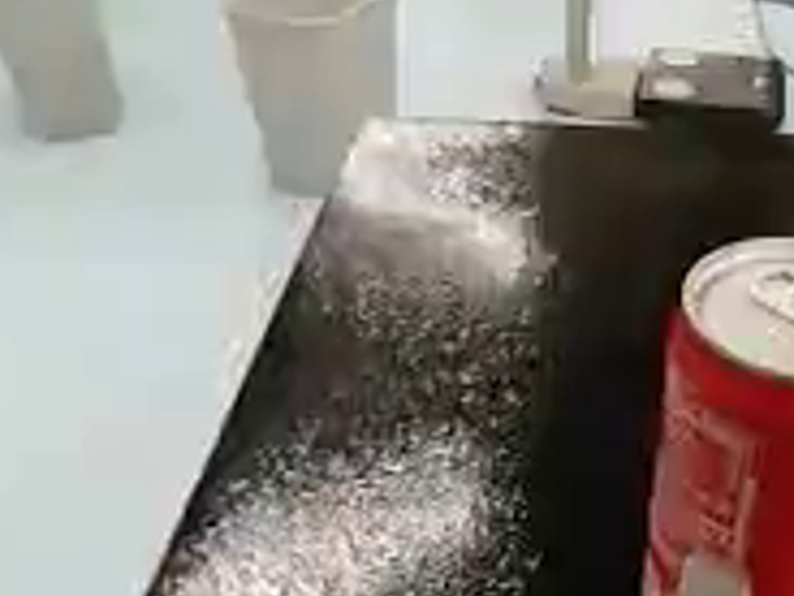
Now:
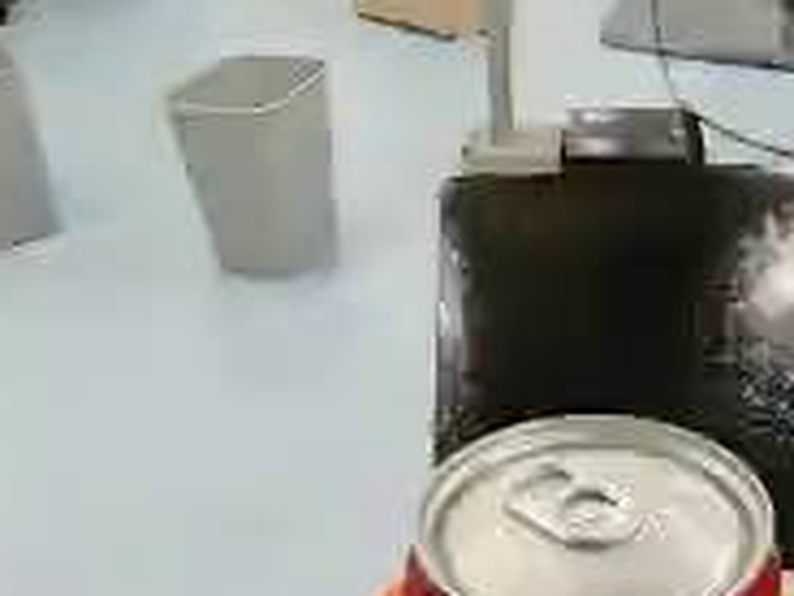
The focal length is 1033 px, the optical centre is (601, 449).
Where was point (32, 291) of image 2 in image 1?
[85, 187]
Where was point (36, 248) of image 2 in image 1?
[98, 144]
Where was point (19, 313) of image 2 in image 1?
[69, 208]
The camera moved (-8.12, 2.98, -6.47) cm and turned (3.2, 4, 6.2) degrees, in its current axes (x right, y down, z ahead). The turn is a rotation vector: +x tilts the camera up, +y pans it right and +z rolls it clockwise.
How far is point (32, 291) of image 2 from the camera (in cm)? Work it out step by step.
Match in image 1: (85, 187)
Lens distortion: small
Without the rotation = (85, 187) rotated by (-3.2, -4, -6.2) degrees = (-25, 301)
Parallax in x = -25 − 32 = -57 px
Pixels from centre = -25 − 601 = -626 px
Depth = (focal length × move right − pixels from centre × move ahead) / parallax = (1033 × (-8.12) − (-626) × (-6.47)) / (-57) = (-8387.96 − 4050.22) / (-57) = -12438.18 / (-57) = 218.2 cm
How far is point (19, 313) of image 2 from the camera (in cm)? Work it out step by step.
Match in image 1: (69, 208)
Lens distortion: small
Without the rotation = (69, 208) rotated by (-3.2, -4, -6.2) degrees = (-41, 324)
Parallax in x = -41 − 19 = -60 px
Pixels from centre = -41 − 601 = -642 px
Depth = (focal length × move right − pixels from centre × move ahead) / parallax = (1033 × (-8.12) − (-642) × (-6.47)) / (-60) = (-8387.96 − 4153.74) / (-60) = -12541.7 / (-60) = 209.0 cm
